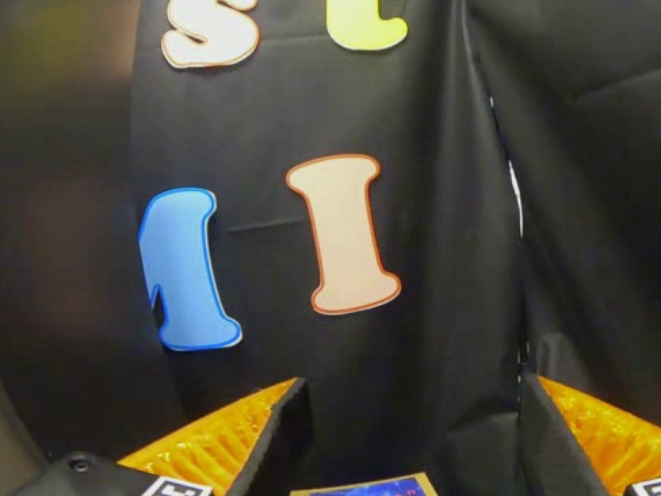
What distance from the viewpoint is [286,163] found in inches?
30.43

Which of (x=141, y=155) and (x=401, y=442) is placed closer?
(x=141, y=155)

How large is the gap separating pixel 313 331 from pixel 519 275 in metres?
0.408

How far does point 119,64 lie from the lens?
445mm

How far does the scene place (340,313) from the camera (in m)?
0.809

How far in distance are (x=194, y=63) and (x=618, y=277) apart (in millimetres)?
813

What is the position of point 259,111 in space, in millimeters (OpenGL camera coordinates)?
(-138, 276, -757)

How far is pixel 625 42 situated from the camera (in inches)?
14.62

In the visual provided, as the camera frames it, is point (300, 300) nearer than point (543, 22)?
No

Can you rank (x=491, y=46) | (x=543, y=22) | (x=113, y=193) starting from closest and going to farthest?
(x=113, y=193) → (x=543, y=22) → (x=491, y=46)

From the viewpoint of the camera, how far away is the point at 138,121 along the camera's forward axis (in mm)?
711

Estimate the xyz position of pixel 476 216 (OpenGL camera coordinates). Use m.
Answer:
(0.278, 0.067, -0.801)

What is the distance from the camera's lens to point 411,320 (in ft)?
2.750

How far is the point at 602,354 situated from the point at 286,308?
0.548 metres

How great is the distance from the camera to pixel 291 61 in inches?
29.95

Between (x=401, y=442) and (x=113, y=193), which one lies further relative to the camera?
(x=401, y=442)

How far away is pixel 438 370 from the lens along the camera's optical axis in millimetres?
853

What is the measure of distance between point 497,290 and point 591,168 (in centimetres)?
35.9

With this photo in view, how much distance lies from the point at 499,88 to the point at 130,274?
69.0 cm

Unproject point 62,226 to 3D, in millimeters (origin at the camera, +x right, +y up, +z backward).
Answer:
(-243, 13, -339)

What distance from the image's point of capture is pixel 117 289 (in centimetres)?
44.1

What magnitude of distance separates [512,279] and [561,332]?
151mm

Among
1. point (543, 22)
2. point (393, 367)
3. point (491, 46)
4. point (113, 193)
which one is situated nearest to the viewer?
point (113, 193)
